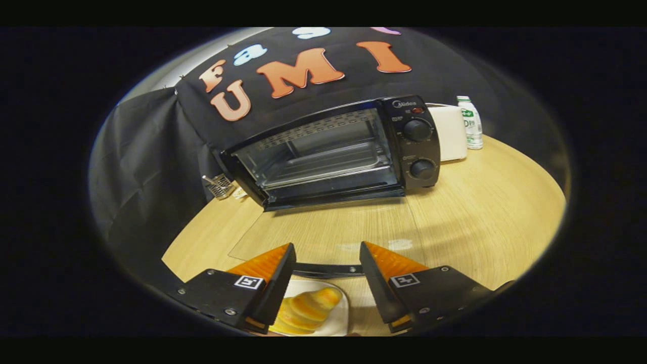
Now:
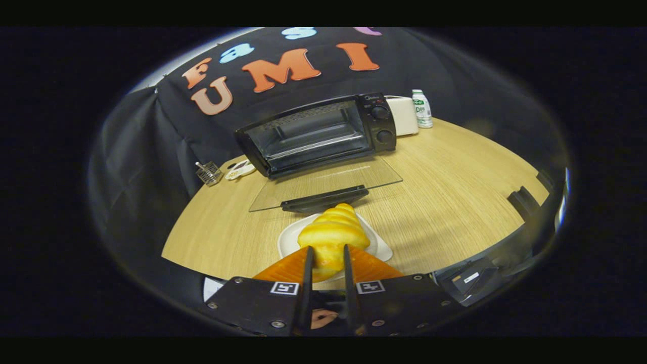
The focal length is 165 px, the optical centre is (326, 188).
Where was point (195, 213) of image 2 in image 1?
[199, 228]
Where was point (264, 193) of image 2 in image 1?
[258, 227]
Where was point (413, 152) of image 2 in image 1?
[457, 190]
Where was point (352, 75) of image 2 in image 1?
[381, 78]
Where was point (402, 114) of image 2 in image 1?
[448, 130]
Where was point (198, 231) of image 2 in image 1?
[196, 251]
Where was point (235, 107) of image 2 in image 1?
[254, 114]
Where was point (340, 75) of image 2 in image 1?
[367, 77]
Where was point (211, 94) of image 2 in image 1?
[229, 99]
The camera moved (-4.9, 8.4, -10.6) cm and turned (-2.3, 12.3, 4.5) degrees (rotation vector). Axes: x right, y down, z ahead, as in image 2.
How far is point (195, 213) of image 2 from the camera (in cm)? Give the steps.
In image 1: (199, 228)
Lens distortion: too large to triangulate
Depth ≈ 44.8 cm
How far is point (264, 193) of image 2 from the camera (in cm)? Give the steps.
In image 1: (258, 227)
Lens distortion: too large to triangulate
Depth ≈ 40.1 cm
